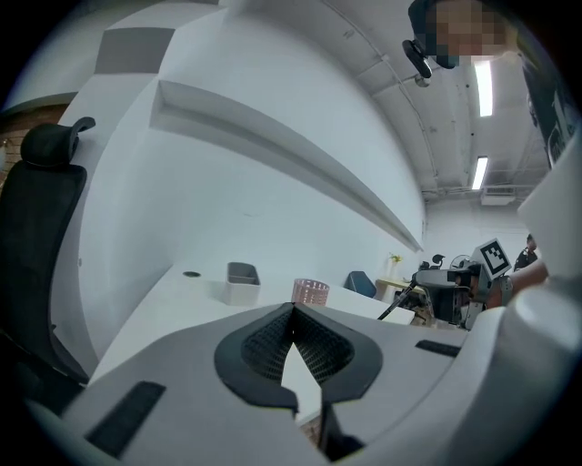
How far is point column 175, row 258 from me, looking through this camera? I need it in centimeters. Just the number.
47.8
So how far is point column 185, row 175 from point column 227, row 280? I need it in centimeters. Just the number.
51.5
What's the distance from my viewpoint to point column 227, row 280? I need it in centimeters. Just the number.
32.4
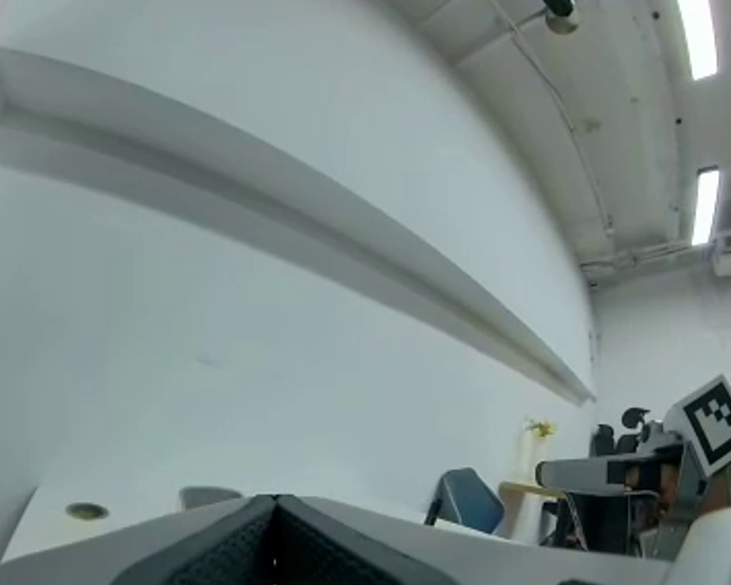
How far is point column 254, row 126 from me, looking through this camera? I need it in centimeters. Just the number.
60.0
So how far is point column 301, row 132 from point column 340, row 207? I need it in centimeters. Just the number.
21.5
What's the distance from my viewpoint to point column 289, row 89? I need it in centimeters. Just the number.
71.7
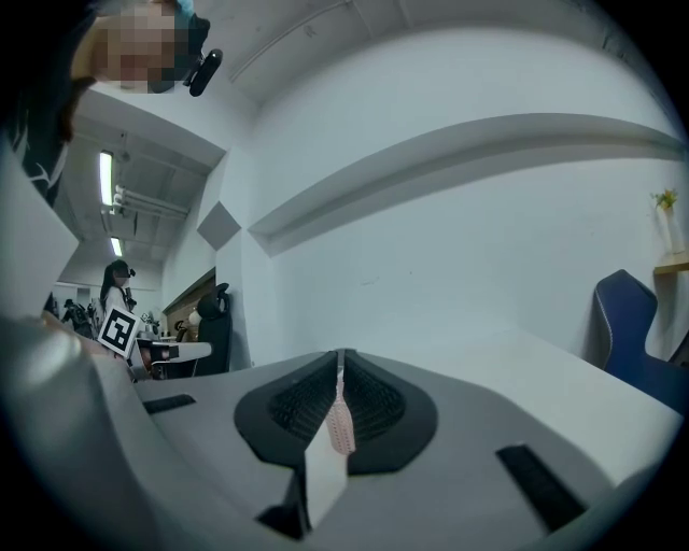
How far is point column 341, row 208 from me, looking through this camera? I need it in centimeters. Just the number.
77.6
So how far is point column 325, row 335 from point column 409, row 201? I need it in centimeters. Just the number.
71.1
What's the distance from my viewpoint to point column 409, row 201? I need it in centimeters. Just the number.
62.8
